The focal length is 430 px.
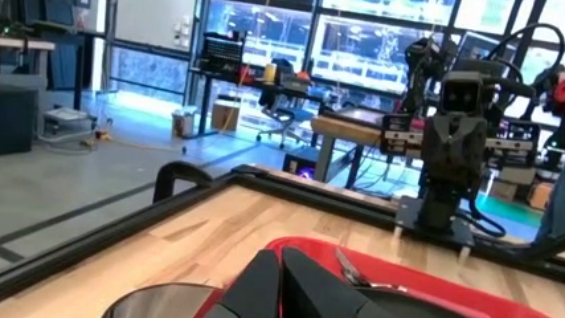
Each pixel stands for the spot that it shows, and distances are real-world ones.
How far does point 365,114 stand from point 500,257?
183.5 cm

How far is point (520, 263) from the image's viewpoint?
70.7cm

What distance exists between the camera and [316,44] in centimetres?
497.8

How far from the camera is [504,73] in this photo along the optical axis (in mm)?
664

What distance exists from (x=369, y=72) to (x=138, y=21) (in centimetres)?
280.0

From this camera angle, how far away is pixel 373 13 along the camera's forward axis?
4.890 meters

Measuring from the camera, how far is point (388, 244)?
2.278ft

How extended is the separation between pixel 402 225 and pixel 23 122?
11.701ft

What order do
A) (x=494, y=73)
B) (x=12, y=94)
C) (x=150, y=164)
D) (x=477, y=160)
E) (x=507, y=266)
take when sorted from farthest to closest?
(x=150, y=164) → (x=12, y=94) → (x=507, y=266) → (x=494, y=73) → (x=477, y=160)

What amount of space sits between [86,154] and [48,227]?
1.596 metres

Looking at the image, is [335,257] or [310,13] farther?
[310,13]

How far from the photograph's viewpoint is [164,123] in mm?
5263

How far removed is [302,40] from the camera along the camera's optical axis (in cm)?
507.4

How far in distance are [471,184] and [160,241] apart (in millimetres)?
488

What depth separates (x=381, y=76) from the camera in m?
4.880

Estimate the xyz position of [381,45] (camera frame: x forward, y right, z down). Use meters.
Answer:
(4.851, 1.047, -1.206)

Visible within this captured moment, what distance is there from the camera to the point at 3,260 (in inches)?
74.49

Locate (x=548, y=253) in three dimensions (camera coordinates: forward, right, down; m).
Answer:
(0.698, 0.411, 0.149)

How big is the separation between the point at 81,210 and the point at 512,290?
258.2 cm

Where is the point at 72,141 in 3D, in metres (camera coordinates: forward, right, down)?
(4.021, -2.058, -0.178)

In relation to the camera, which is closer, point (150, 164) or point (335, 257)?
point (335, 257)

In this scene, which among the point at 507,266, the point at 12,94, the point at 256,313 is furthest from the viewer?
the point at 12,94

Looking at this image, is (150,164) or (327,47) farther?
(327,47)
